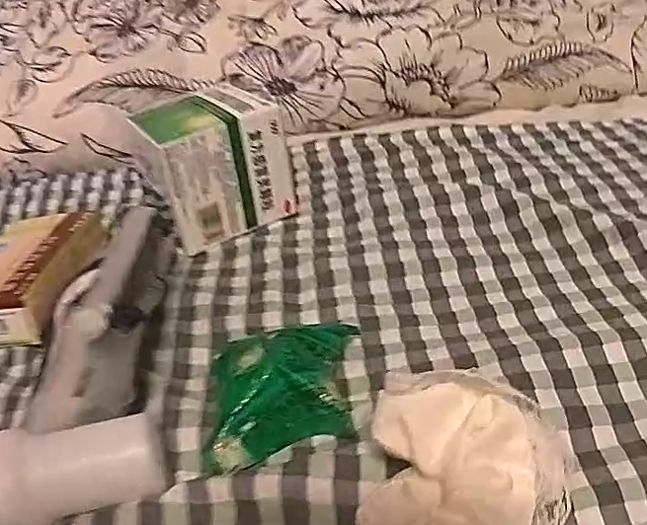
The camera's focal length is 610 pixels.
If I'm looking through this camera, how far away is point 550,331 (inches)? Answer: 10.3 inches from the camera.
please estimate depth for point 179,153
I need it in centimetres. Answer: 33.2 centimetres or so.
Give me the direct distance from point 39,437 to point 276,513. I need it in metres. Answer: Around 0.096 metres.
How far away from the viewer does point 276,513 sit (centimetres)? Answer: 19.8 centimetres, roughly.
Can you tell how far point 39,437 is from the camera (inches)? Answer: The camera is 8.2 inches from point 39,437.
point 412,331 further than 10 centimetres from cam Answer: yes
